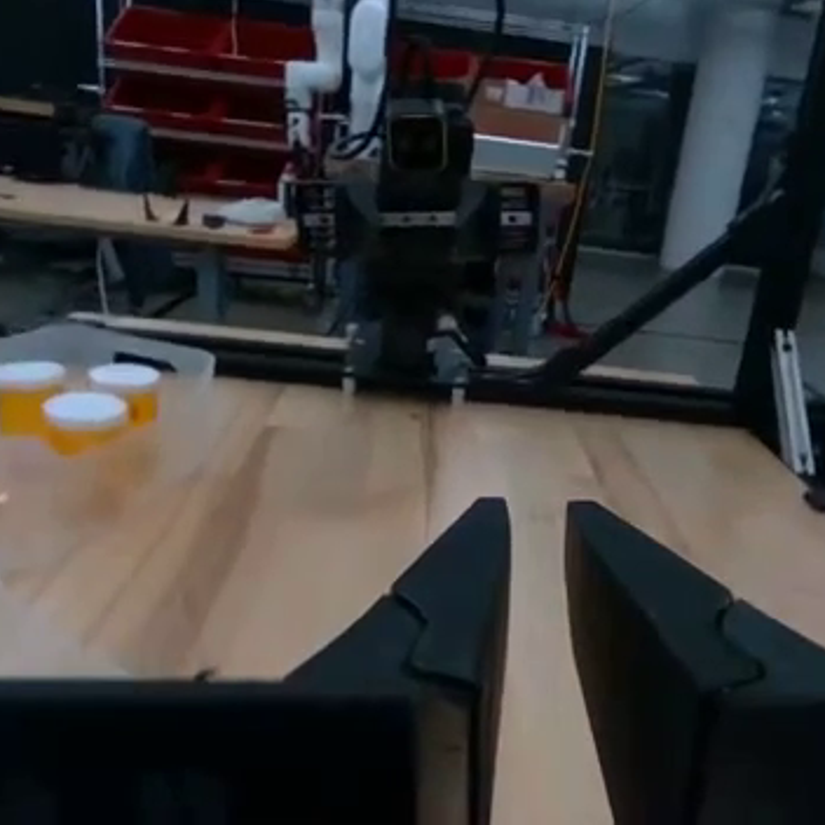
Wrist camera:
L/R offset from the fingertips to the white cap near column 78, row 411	25 centimeters to the left
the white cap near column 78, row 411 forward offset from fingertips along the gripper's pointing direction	32 centimeters
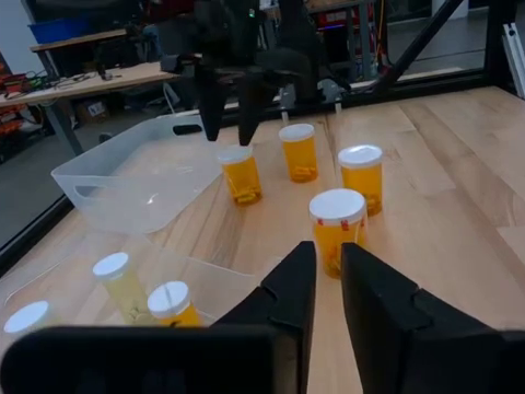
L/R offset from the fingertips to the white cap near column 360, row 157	5 centimeters to the right
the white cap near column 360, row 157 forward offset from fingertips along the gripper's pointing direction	26 centimeters
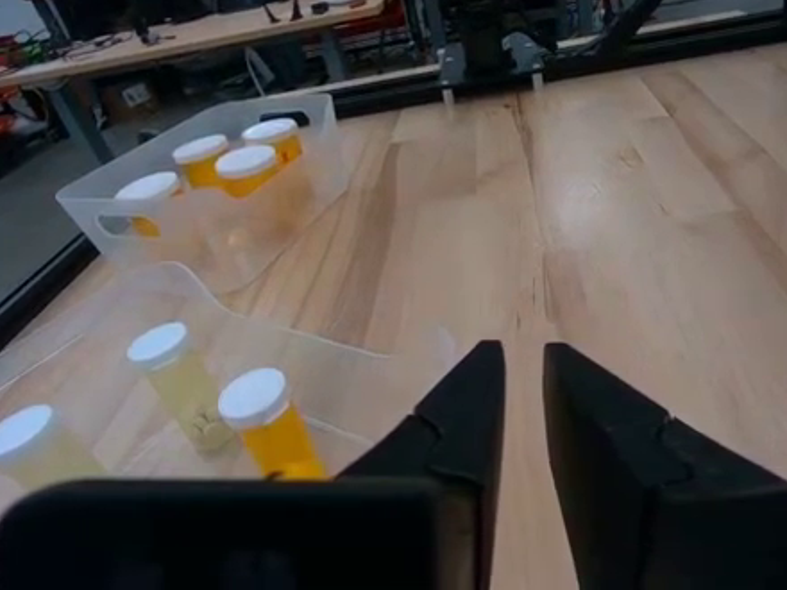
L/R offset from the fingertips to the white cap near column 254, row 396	10 centimeters to the left
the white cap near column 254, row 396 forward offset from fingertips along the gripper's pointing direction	9 centimeters
